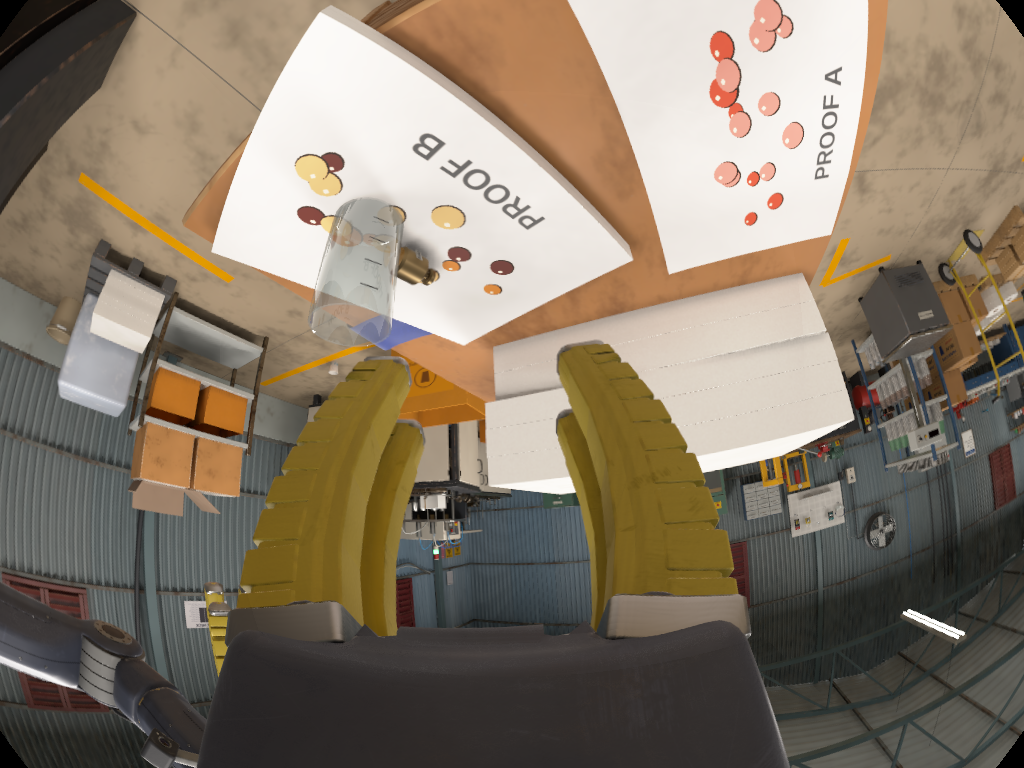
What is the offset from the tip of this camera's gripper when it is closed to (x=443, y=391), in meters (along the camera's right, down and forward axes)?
(-0.395, 0.036, 2.034)

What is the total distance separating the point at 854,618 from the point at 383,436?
22.069ft

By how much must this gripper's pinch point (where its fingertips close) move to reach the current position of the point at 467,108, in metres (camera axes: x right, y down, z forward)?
(-0.020, -0.193, 0.056)

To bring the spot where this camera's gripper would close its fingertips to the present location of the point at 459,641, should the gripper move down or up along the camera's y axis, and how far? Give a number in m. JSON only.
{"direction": "down", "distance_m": 0.033}

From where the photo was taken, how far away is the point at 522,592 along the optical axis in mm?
5325

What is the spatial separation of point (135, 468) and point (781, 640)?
23.387 feet

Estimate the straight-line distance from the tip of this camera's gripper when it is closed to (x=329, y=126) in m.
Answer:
0.228

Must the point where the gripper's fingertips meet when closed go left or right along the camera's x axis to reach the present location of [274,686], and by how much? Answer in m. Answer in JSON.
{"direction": "left", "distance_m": 0.026}

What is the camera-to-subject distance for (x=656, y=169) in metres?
0.277

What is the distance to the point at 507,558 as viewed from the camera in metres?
5.614

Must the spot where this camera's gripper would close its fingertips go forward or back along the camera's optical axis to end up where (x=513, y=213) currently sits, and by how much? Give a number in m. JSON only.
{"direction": "forward", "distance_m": 0.157}

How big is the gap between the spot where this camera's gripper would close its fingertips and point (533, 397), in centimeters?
38.9

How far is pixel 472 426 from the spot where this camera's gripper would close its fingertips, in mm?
3195

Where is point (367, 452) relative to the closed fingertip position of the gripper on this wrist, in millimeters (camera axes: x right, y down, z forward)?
(-30, 11, -49)

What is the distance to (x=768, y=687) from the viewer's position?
3249 millimetres

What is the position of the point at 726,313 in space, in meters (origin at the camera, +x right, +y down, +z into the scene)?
(0.295, -0.097, 0.449)

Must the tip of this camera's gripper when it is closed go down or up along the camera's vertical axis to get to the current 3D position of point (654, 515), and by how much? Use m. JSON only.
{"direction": "down", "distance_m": 0.019}

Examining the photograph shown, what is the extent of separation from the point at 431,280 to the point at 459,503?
10.749 ft

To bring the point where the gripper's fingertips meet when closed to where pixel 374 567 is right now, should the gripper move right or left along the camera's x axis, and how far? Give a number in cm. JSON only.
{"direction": "left", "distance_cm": 2.9}

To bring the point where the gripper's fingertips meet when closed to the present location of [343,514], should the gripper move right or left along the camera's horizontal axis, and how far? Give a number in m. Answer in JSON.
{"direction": "left", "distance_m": 0.027}
